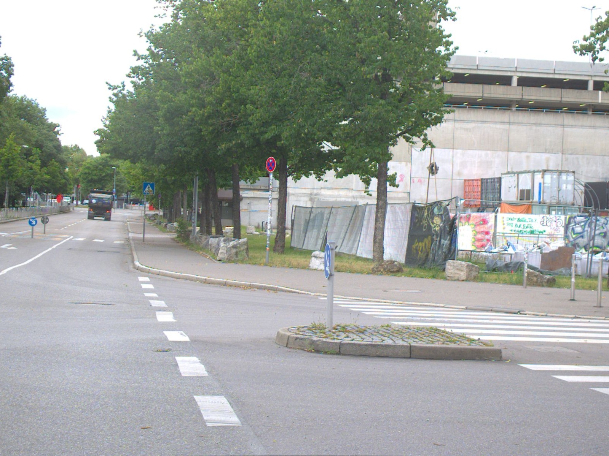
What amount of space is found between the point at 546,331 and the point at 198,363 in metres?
7.60

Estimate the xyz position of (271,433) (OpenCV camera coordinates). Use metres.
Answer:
(-0.23, 1.43, 9.15)

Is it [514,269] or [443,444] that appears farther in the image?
[514,269]

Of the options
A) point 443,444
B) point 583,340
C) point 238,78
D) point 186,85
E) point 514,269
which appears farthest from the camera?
point 186,85

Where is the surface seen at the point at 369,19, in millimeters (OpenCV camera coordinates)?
(1805, -5751, 36158)

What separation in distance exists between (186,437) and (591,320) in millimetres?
14542

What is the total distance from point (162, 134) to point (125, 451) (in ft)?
150

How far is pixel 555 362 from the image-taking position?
14641mm

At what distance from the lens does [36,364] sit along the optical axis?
12763 mm

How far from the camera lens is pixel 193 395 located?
10.9 meters

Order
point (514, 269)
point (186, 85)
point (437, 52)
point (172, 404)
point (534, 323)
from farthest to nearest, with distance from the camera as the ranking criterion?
point (186, 85)
point (437, 52)
point (514, 269)
point (534, 323)
point (172, 404)

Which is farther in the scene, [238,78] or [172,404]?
[238,78]

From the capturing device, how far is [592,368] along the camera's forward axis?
14.2 metres

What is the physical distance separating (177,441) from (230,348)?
6143 mm

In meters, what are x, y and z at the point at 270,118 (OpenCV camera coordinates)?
(-0.98, -3.10, 37.10)

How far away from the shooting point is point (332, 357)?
46.5 feet

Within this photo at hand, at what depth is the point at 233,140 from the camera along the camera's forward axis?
49.5 meters

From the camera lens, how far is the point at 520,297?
85.3ft

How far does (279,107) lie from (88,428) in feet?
92.6

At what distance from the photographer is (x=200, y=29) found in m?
49.9

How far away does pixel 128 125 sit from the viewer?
52.3 metres

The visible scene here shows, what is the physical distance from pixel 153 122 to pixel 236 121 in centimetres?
761

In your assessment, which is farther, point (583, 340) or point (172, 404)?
point (583, 340)
